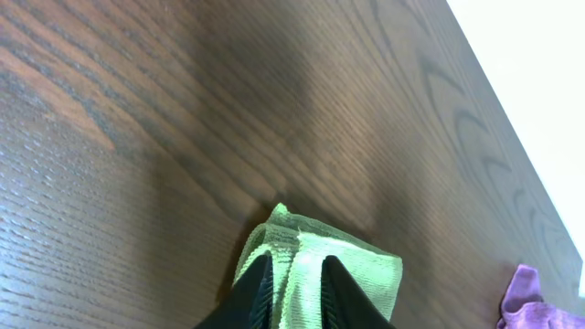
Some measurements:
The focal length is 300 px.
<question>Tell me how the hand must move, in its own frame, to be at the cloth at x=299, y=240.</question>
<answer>right by 3 mm, down by 47 mm, forward by 69 mm</answer>
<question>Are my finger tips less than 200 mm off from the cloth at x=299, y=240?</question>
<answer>yes</answer>
